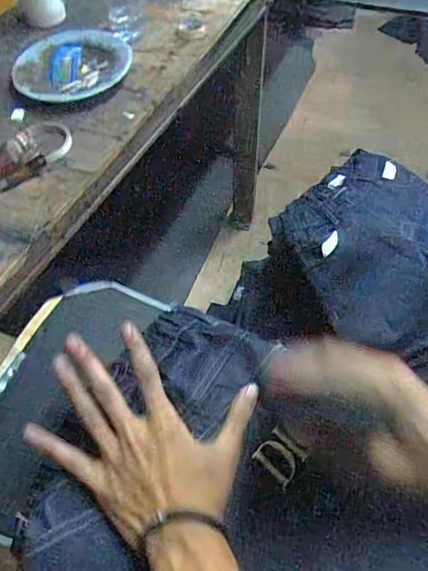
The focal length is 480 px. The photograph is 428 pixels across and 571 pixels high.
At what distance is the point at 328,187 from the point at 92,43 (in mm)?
525

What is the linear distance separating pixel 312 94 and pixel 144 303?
148.6 centimetres

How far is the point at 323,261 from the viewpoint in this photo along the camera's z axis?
914mm

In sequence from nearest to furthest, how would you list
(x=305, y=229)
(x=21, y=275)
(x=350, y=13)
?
(x=21, y=275)
(x=305, y=229)
(x=350, y=13)

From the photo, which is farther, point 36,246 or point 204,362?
point 36,246

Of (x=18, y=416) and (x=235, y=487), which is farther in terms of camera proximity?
(x=18, y=416)

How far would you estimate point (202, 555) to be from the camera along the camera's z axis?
32.7 centimetres

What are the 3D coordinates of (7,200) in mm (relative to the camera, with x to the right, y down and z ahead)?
(-284, -117, 656)

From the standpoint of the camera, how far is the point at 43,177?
2.232 feet

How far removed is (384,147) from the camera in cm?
204.6

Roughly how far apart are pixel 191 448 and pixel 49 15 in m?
0.930

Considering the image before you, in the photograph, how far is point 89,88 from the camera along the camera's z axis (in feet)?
2.611

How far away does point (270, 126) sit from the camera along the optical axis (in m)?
1.858

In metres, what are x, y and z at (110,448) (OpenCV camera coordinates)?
(-0.082, 0.129, 0.380)

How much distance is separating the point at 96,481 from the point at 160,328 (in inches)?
5.96

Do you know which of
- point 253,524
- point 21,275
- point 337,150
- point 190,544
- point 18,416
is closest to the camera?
point 190,544

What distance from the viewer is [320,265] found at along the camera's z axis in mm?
921

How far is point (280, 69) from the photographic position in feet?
5.233

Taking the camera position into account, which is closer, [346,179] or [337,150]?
[346,179]

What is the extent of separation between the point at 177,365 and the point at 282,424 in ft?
0.362

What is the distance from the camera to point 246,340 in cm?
45.5

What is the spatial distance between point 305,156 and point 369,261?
1.223 meters

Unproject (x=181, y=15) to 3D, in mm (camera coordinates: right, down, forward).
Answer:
(-65, -548, 973)
